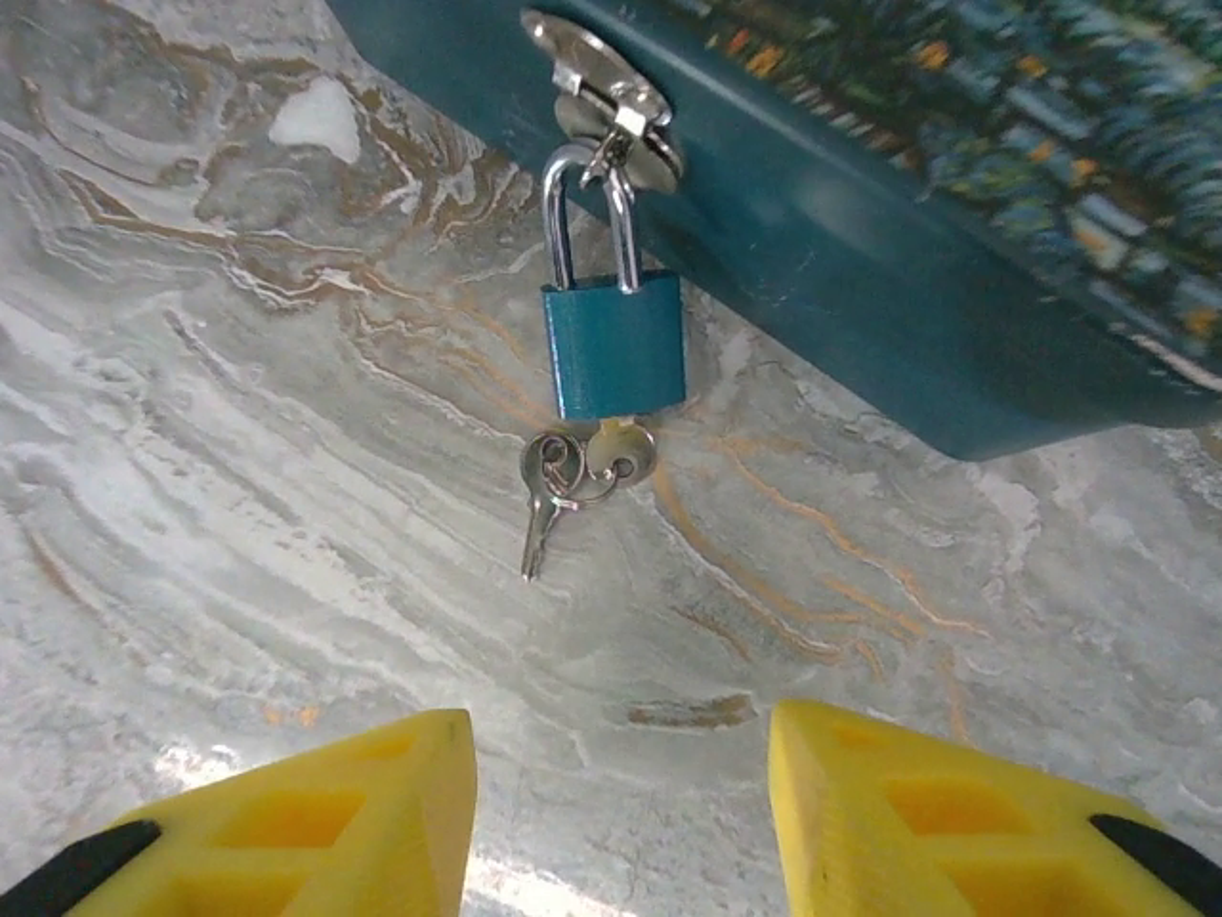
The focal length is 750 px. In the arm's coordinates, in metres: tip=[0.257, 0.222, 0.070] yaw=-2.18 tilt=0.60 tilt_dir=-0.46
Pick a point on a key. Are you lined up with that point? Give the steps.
Key: pixel (625, 453)
Going straight down, the gripper lands at: (649, 681)
Error right in the image ≈ -0.003 m
Error up in the image ≈ 0.045 m
Image right, in the arm's axes = (cos(yaw), sin(yaw)) = (cos(-2.18), sin(-2.18)) = (-0.572, -0.820)
Image up, in the arm's axes = (-sin(yaw), cos(yaw)) = (0.820, -0.572)
Move = error right × image right + error up × image up = -0.003 × (-0.572, -0.820) + 0.045 × (0.820, -0.572) = (0.039, -0.023) m
Goal = tip + move = (0.257, 0.222) + (0.039, -0.023) = (0.296, 0.199) m
Length of the move = √(0.039² + (-0.023)²) = 0.045 m
Lined up (within 0.02 m)? 0.045 ≥ 0.02, so no
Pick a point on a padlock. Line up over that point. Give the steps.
Padlock: pixel (611, 344)
Going straight down, the gripper lands at: (649, 681)
Error right in the image ≈ -0.004 m
Error up in the image ≈ 0.061 m
Image right, in the arm's axes = (cos(yaw), sin(yaw)) = (cos(-2.18), sin(-2.18)) = (-0.572, -0.820)
Image up, in the arm's axes = (-sin(yaw), cos(yaw)) = (0.820, -0.572)
Move = error right × image right + error up × image up = -0.004 × (-0.572, -0.820) + 0.061 × (0.820, -0.572) = (0.052, -0.032) m
Goal = tip + move = (0.257, 0.222) + (0.052, -0.032) = (0.309, 0.190) m
Length of the move = √(0.052² + (-0.032)²) = 0.061 m
Lined up already (within 0.02 m)? 0.061 ≥ 0.02, so no
